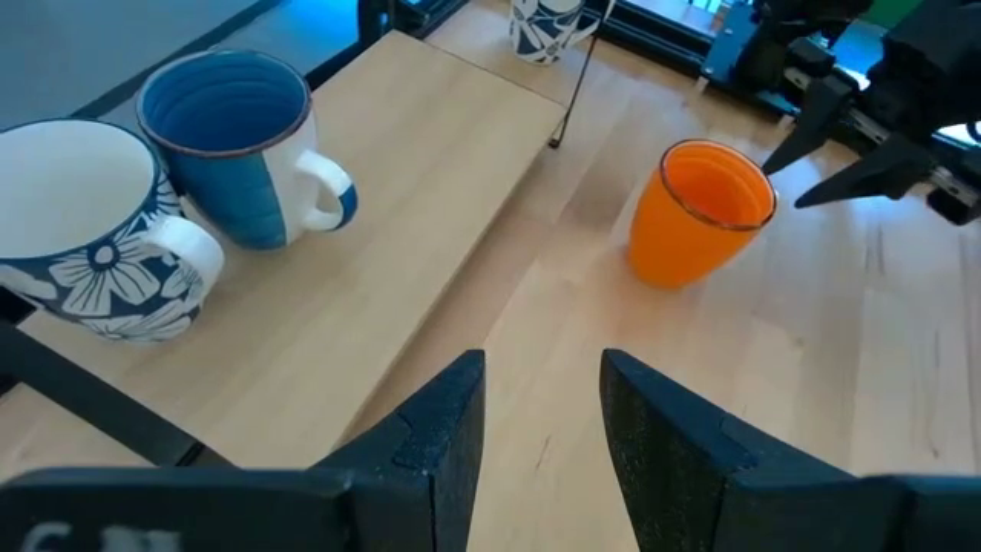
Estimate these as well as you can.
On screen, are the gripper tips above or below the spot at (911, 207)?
The gripper tips appear below the spot at (911, 207) in the photo.

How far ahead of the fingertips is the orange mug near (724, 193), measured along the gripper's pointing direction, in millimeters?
Around 289 mm to go.

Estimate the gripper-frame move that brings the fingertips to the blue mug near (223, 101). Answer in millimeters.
In gripper coordinates, the offset from the fingertips to the blue mug near (223, 101) is 175 mm left, 56 mm up and 219 mm forward.

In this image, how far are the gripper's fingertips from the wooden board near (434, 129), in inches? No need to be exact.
Estimated at 14 in.

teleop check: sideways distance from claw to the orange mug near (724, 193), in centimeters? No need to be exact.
17 cm right to line up with the orange mug near (724, 193).

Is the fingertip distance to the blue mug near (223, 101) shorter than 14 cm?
No

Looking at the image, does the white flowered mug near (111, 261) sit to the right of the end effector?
No

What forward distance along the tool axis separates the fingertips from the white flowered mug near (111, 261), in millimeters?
111 mm along the approach axis.

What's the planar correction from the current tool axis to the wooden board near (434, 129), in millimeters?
The alignment correction needed for the wooden board near (434, 129) in the gripper frame is 63 mm left and 32 mm up.

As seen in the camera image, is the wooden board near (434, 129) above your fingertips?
Yes.

